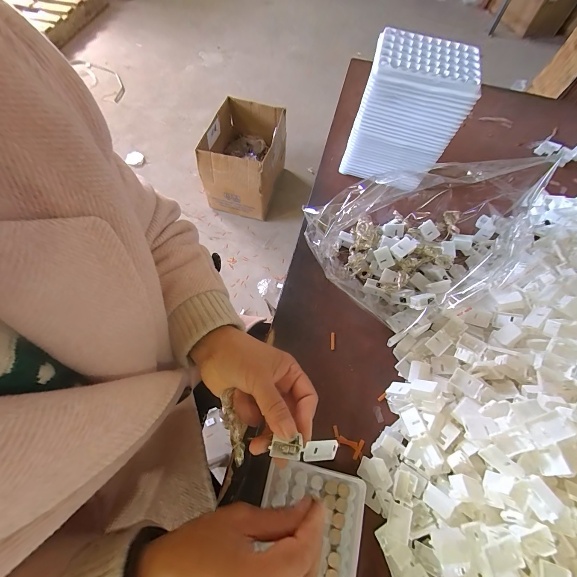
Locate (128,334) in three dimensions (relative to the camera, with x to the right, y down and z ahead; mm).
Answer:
(-131, 37, 225)

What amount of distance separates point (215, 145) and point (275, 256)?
2.024 feet

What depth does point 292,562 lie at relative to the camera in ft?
0.587

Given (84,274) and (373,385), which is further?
(373,385)

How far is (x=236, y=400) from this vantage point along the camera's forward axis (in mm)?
261

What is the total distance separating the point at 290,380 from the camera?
0.270m

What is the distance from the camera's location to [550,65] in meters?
1.081

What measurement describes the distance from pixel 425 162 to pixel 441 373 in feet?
0.972

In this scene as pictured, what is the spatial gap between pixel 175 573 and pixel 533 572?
0.884ft

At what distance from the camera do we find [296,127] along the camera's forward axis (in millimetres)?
1499

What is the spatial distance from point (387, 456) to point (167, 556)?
0.700ft

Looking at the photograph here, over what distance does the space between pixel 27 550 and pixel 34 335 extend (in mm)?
125

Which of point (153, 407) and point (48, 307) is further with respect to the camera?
point (153, 407)

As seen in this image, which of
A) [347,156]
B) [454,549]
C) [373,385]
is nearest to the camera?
[454,549]

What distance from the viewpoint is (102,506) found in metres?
0.298

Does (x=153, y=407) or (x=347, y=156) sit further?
(x=347, y=156)

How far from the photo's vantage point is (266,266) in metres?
1.211

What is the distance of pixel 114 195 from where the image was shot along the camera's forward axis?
8.25 inches

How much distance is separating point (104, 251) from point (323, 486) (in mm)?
285

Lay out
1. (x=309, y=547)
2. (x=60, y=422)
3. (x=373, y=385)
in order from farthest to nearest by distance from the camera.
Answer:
(x=373, y=385)
(x=309, y=547)
(x=60, y=422)

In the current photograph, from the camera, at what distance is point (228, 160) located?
104.8cm

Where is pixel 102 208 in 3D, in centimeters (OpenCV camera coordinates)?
(-13.9, -6.0, 20.6)

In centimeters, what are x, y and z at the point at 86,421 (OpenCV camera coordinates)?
(-12.5, 8.2, 17.0)
